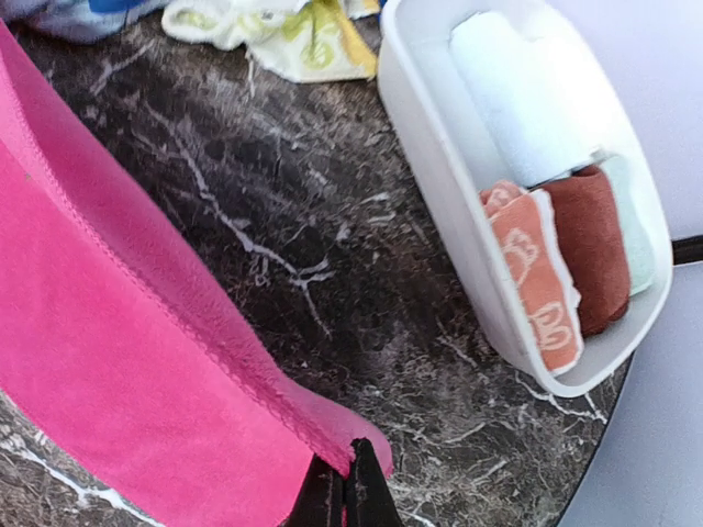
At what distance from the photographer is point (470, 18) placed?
29.3 centimetres

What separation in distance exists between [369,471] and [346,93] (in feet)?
0.967

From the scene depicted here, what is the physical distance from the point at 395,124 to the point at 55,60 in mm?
303

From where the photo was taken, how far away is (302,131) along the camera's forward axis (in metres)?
0.282

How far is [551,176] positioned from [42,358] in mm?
389

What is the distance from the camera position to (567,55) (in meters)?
0.320

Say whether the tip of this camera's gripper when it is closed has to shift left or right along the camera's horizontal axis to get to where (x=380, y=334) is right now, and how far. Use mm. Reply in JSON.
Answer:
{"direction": "right", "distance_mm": 29}

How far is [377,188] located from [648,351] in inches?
19.19

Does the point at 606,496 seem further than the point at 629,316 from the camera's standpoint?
Yes

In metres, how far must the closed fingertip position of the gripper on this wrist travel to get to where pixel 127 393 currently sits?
0.134

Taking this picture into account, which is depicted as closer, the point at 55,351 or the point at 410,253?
the point at 55,351

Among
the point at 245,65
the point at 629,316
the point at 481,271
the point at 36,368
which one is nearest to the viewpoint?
the point at 36,368

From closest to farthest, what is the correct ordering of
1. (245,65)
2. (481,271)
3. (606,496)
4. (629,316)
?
1. (481,271)
2. (245,65)
3. (629,316)
4. (606,496)

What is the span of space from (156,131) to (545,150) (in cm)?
31.9

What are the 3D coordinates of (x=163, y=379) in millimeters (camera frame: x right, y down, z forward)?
(-90, 58, 169)

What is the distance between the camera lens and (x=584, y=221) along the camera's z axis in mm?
276

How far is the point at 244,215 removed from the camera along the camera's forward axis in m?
0.261

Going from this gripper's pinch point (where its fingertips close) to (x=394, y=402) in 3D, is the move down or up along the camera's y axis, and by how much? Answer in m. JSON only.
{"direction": "down", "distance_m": 0.055}

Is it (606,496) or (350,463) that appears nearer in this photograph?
(350,463)

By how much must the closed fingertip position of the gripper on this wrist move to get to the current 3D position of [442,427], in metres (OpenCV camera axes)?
(0.083, 0.083, 0.190)

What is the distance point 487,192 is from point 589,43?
0.284 m

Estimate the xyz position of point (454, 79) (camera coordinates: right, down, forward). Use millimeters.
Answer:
(109, -178, 322)

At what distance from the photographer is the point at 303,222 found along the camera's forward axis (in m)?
0.273

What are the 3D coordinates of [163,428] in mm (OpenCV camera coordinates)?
(-93, 86, 169)

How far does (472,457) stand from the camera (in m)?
0.289

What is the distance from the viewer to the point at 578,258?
0.928 feet

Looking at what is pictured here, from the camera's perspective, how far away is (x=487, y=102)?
1.025 feet
